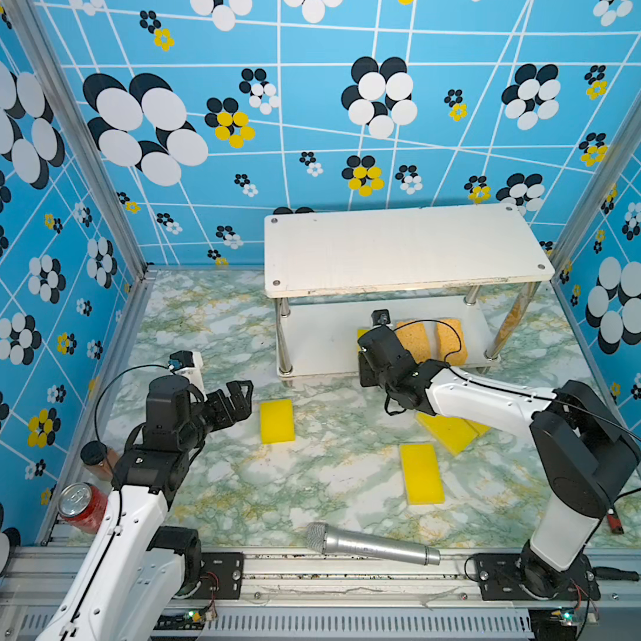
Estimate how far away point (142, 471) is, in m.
0.56
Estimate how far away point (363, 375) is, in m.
0.84
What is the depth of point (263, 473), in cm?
87.3
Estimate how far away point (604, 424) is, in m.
0.49
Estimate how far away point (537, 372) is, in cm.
101.0
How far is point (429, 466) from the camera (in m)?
0.88
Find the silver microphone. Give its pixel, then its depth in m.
(323, 539), 0.752 m
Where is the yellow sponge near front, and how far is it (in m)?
(420, 462), 0.895 m
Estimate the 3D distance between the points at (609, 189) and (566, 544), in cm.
82.2
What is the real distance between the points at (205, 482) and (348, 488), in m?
0.29
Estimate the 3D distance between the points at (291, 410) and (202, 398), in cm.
26.6
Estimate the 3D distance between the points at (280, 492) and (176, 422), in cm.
32.9
